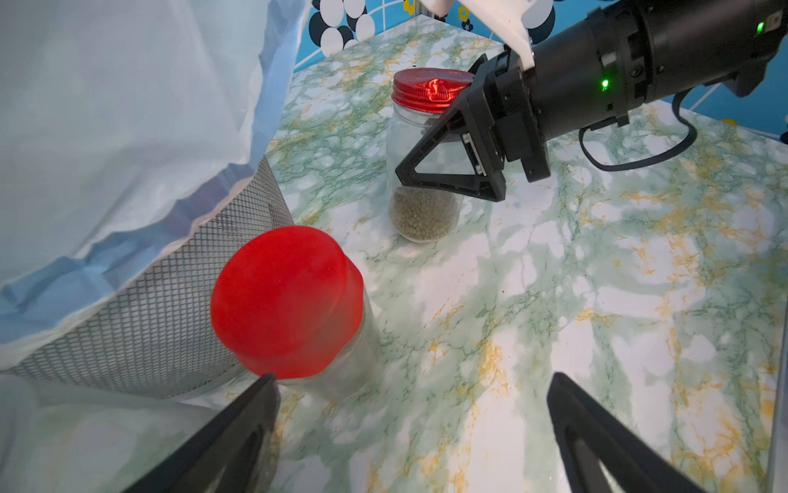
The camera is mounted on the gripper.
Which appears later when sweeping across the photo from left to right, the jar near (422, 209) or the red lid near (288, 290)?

The jar.

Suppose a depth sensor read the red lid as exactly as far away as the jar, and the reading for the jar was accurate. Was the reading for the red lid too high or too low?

Too high.

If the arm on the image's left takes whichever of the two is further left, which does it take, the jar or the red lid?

The red lid.

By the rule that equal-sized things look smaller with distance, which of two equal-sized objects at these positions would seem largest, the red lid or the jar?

The red lid.

